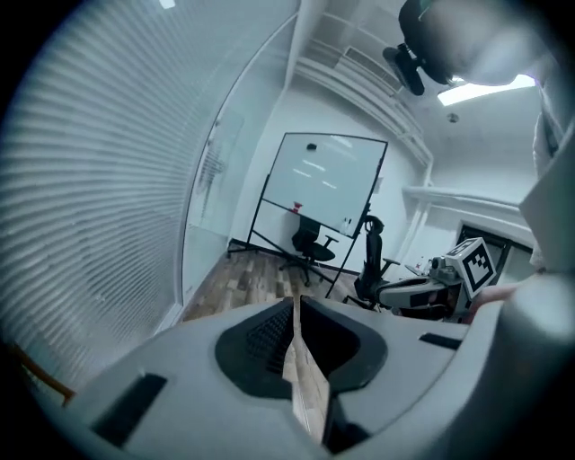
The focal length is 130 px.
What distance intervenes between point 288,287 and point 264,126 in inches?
82.53

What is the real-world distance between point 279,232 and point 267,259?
0.45 meters

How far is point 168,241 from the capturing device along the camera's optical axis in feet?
1.73

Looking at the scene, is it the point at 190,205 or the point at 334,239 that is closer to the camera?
the point at 190,205

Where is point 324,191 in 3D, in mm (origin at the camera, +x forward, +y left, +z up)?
(1218, -338, 368)

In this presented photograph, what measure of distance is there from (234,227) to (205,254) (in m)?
0.95

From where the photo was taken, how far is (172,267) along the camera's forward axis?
593 millimetres

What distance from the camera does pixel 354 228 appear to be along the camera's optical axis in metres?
1.06

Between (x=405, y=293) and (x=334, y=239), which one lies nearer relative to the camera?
(x=405, y=293)

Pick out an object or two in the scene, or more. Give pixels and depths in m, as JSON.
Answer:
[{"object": "office chair", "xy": [311, 246], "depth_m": 1.795}, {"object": "whiteboard", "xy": [323, 183], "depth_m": 1.223}]

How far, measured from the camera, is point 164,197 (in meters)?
0.43

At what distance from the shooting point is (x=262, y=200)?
1908mm

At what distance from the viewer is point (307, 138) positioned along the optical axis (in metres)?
1.32

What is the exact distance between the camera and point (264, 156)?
1.74 metres

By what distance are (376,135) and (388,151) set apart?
38.7 centimetres

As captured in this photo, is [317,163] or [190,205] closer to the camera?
[190,205]

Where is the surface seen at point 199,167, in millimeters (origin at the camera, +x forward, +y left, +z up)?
(581, 458, 325)

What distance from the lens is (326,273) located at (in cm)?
207.1
